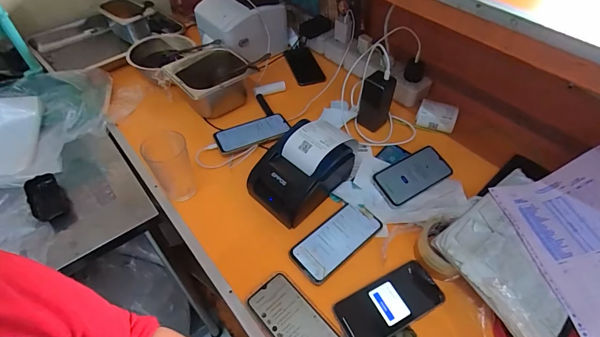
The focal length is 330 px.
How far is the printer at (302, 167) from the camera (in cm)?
62.9
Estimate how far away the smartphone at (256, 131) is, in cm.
75.2
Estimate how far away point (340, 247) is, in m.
0.59
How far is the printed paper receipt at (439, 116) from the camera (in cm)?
76.5
